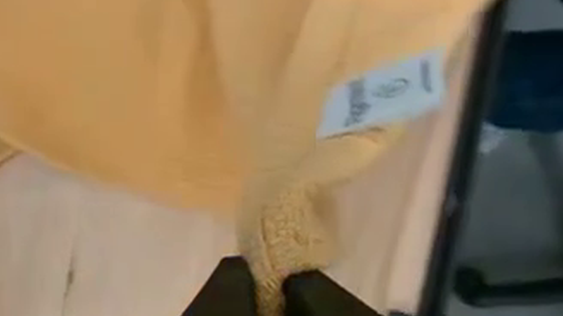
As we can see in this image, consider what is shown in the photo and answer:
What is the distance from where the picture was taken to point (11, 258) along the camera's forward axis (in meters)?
0.325

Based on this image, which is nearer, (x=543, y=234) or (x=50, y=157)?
(x=50, y=157)

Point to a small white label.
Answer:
(381,100)

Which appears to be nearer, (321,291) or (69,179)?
(321,291)

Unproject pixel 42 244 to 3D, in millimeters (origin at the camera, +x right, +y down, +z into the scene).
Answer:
(-151, 54, 330)

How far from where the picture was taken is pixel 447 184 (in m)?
0.396

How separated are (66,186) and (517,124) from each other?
74.8 cm

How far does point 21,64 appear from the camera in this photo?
334 mm

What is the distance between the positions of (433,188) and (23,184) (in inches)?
10.66

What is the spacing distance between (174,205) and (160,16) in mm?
122

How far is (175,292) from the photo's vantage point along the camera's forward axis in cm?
34.6

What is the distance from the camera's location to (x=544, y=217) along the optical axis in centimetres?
116.4

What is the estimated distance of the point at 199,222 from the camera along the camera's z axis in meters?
0.354

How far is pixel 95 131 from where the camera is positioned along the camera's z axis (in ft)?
1.122

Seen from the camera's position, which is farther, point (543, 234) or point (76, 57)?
point (543, 234)

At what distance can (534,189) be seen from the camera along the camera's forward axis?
1.165 meters

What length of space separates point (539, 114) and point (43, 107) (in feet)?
2.363

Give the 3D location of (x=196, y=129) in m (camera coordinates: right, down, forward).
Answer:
(-0.055, -0.018, 0.353)
